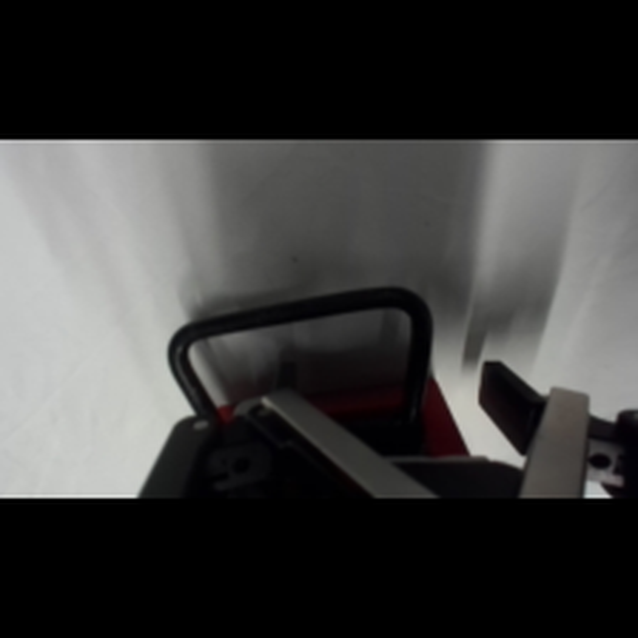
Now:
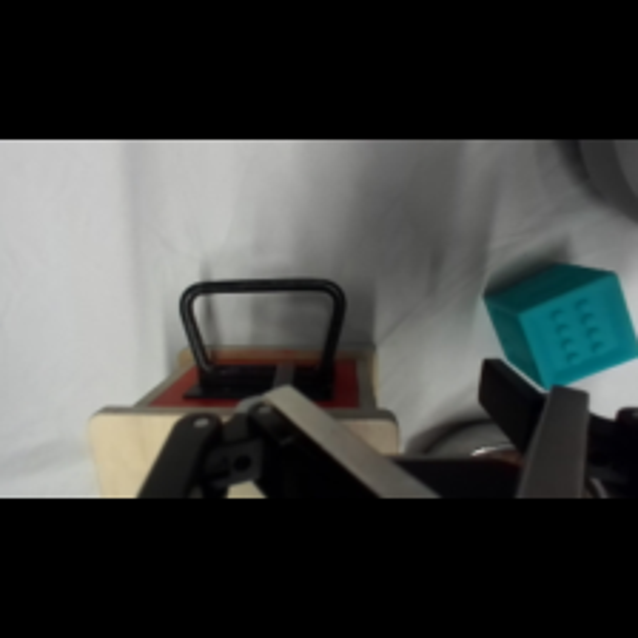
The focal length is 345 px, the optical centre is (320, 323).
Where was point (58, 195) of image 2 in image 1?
[48, 405]
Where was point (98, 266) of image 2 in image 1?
[123, 463]
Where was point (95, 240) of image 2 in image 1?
[111, 441]
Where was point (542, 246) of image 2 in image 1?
out of view
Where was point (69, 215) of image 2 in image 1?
[70, 422]
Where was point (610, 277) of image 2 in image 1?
out of view
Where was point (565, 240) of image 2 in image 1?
out of view
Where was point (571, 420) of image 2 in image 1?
on the gripper
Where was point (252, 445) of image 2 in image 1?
on the gripper
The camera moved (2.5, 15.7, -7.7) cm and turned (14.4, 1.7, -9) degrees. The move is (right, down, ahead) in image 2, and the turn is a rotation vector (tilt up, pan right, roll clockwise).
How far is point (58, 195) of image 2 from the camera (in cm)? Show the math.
Same point in image 1: (48, 405)
Lens distortion: small
Without the rotation = (48, 405) rotated by (-14.4, -1.7, 9) degrees = (-10, 456)
Disparity in y = 456 - 195 = 261 px
Pixels from centre = 456 - 323 = 133 px
Depth = (focal length · move down - pixels from centre · move ahead) / disparity = (345 · 15.7 - 133 · (-7.7)) / 261 = (5416.5 - (-1024.1)) / 261 = 6440.6 / 261 = 24.7 cm
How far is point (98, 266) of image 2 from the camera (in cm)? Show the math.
Same point in image 1: (123, 463)
Lens distortion: small
Without the rotation = (123, 463) rotated by (-14.4, -1.7, 9) degrees = (50, 540)
Disparity in y = 540 - 266 = 274 px
Pixels from centre = 540 - 323 = 217 px
Depth = (focal length · move down - pixels from centre · move ahead) / disparity = (345 · 15.7 - 217 · (-7.7)) / 274 = (5416.5 - (-1670.9)) / 274 = 7087.4 / 274 = 25.9 cm
